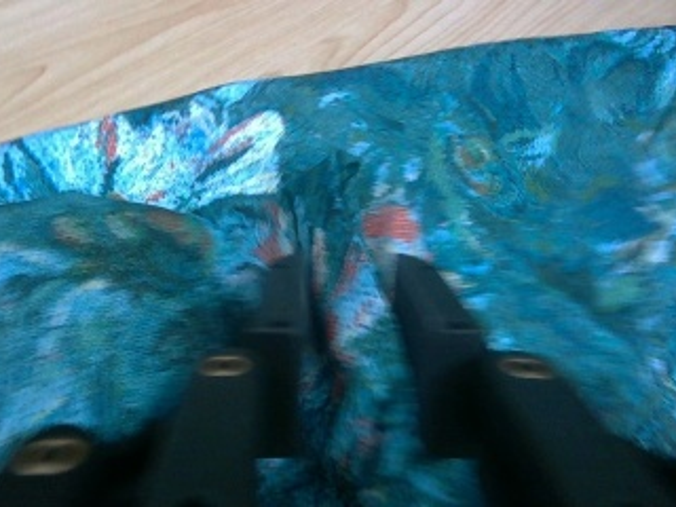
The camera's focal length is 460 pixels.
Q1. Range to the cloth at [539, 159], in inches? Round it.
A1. 6 inches

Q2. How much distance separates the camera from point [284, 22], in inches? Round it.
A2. 8 inches

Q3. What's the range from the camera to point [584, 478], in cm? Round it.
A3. 5 centimetres

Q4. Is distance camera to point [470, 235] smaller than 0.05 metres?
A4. no

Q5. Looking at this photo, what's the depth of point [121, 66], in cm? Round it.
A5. 18 centimetres

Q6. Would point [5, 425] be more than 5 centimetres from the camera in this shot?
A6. yes

